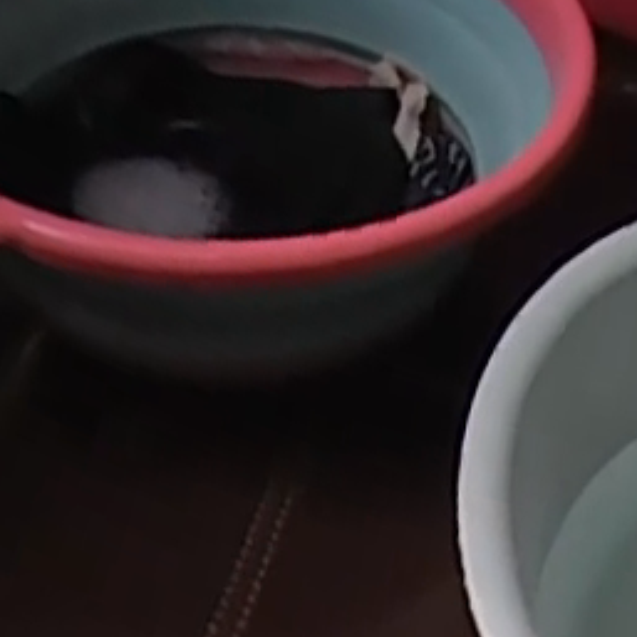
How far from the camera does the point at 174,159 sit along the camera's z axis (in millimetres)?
769

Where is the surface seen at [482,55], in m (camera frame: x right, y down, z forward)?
(0.094, -0.150, 0.786)

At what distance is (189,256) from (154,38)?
0.307m

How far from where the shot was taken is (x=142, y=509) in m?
0.726

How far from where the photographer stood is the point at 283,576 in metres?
0.722

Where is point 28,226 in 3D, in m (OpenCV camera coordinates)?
(-0.117, -0.037, 0.568)

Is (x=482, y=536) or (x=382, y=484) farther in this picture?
(x=382, y=484)

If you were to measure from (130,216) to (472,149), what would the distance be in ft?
0.651

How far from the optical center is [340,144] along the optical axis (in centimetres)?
76.0

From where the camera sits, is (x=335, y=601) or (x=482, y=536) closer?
(x=482, y=536)

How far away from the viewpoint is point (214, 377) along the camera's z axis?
26.39 inches

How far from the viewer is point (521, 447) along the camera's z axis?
52.0cm

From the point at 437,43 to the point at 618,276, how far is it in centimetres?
30.0

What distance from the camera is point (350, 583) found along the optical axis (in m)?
0.722

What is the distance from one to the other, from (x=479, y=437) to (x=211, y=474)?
24.8 cm

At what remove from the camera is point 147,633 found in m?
0.748

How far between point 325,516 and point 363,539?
0.90 inches

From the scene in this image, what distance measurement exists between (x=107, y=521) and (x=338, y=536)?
121 mm

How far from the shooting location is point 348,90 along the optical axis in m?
0.791

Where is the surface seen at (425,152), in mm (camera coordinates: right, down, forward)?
(59, -92, 765)
